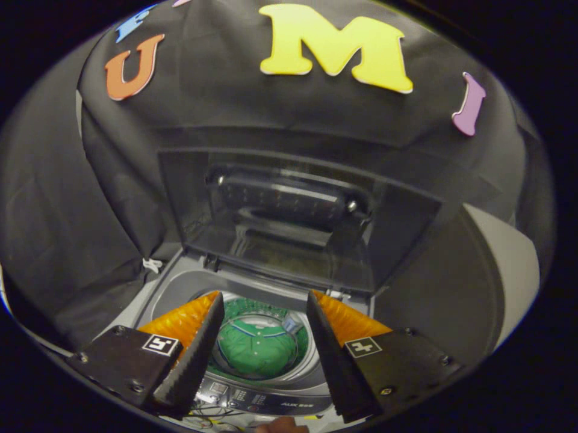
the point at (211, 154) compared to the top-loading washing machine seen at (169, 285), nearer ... The point at (211, 154).
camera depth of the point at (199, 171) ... 21.4 cm.
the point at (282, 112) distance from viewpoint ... 42.1 cm.
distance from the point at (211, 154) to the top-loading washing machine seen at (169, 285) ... 26.7 cm.
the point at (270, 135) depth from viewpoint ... 47.7 cm.
